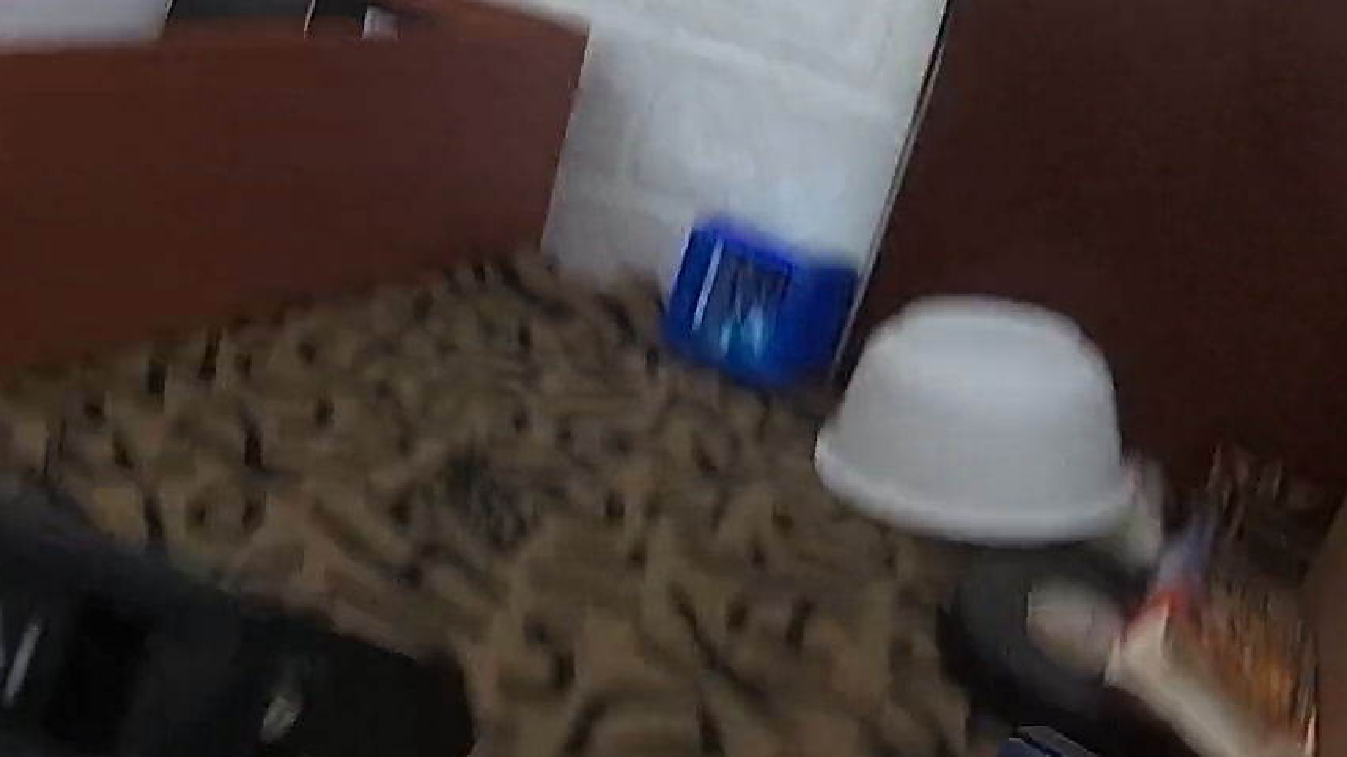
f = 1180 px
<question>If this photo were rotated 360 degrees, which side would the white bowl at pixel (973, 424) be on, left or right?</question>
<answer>right</answer>
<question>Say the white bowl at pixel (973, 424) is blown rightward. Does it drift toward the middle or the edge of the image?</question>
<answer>the edge</answer>
